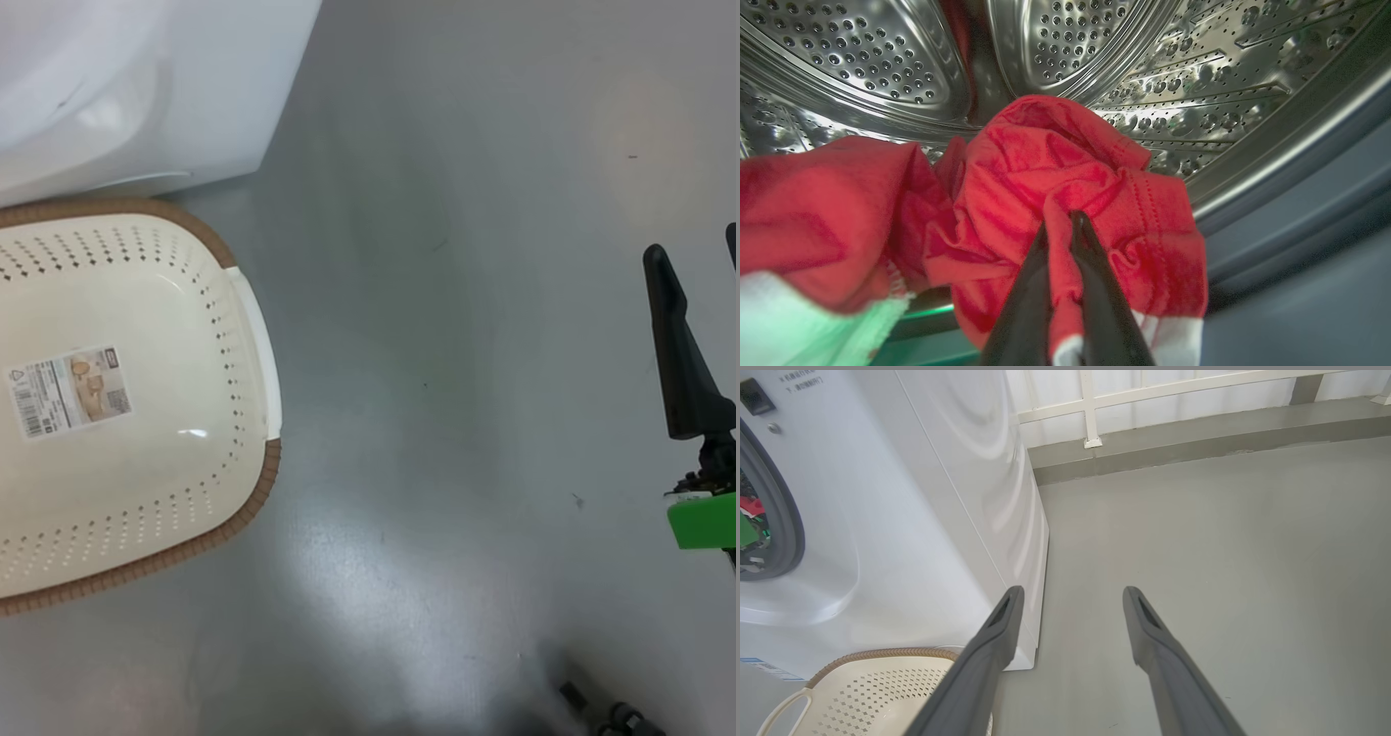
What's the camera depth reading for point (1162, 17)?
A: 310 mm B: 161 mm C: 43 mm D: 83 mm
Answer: A: 310 mm
